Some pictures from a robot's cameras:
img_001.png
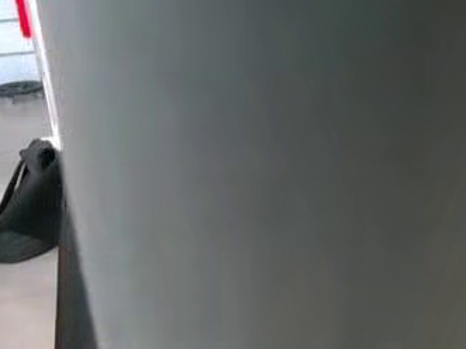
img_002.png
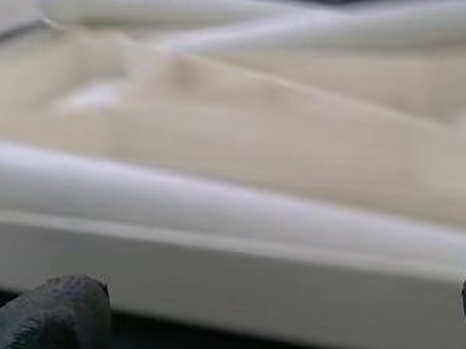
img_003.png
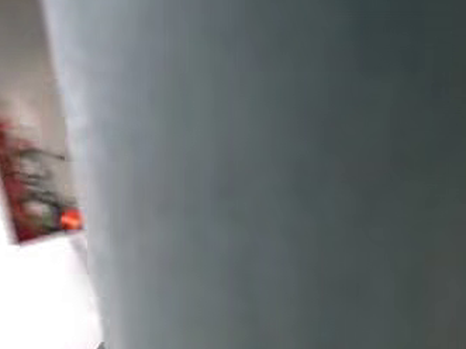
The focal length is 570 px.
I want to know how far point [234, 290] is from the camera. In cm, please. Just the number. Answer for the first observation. 4.4
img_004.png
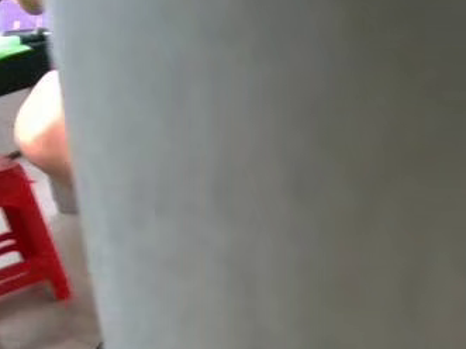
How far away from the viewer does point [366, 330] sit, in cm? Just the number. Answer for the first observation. 4.4
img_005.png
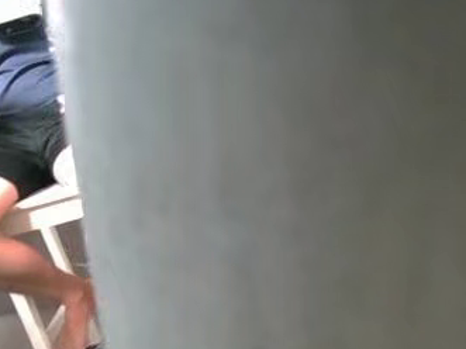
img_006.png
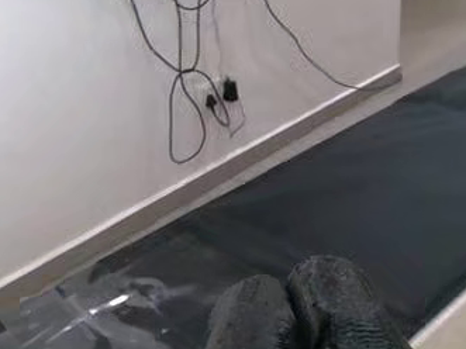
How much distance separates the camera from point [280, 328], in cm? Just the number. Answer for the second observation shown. 15.5
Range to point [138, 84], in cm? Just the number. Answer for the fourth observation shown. 4.8
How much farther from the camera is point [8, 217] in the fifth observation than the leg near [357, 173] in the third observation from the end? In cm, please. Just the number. 97.7
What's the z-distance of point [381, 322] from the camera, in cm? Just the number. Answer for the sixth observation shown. 7.1
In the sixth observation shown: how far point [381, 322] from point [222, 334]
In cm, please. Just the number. 2.0
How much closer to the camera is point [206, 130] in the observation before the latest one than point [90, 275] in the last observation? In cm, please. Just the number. 28.1
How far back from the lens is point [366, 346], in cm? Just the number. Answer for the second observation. 14.6
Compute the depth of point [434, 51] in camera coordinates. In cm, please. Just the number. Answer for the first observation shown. 3.7
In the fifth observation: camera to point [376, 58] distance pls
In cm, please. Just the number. 4.3
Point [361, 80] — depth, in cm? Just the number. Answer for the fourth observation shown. 4.2
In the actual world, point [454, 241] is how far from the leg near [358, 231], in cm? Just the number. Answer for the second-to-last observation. 0.8
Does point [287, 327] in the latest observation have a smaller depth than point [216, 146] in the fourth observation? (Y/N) N.
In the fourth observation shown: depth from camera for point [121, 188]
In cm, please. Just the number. 5.2
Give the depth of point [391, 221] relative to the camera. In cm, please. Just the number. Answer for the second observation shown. 14.3
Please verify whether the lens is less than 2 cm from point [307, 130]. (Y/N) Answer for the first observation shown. N.
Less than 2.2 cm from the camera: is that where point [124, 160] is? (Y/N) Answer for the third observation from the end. N.
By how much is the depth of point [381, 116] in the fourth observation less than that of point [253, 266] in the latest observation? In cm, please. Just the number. 27.8
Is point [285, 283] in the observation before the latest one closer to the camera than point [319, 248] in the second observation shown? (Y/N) Y.
